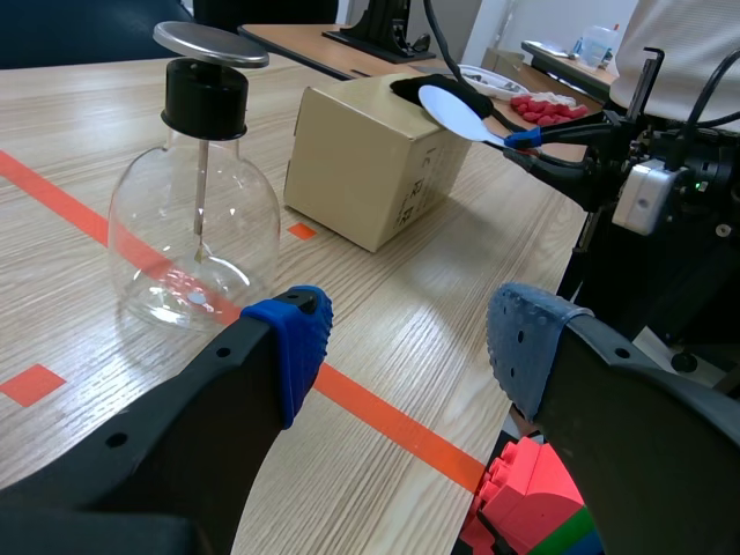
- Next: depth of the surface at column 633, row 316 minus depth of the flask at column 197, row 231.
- 0.198 m
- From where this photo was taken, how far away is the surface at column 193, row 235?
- 0.231 m
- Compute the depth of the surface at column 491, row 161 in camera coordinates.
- 0.639 m
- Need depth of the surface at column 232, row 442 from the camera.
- 0.099 m
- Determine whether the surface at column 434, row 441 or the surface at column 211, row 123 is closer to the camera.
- the surface at column 211, row 123
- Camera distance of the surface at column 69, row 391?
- 0.223 m
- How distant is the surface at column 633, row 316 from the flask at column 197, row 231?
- 0.395 m
